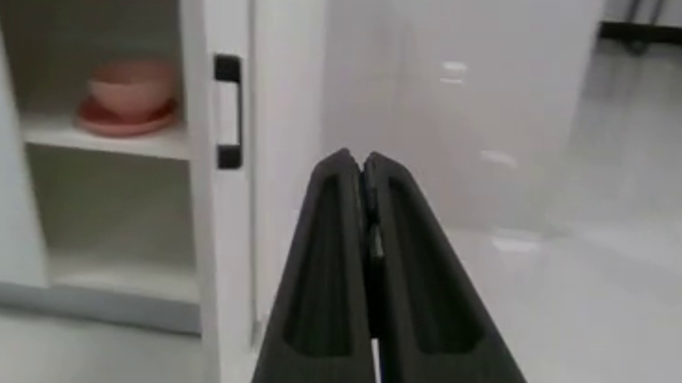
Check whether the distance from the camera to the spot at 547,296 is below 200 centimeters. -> yes
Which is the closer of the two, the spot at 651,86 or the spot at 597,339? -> The spot at 597,339 is in front.
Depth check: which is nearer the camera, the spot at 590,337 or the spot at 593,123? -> The spot at 590,337 is closer.
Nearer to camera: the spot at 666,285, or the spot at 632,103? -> The spot at 666,285 is closer to the camera.
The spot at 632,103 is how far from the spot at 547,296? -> roughly 110 centimeters
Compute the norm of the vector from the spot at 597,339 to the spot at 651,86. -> About 134 centimeters, straight-line.
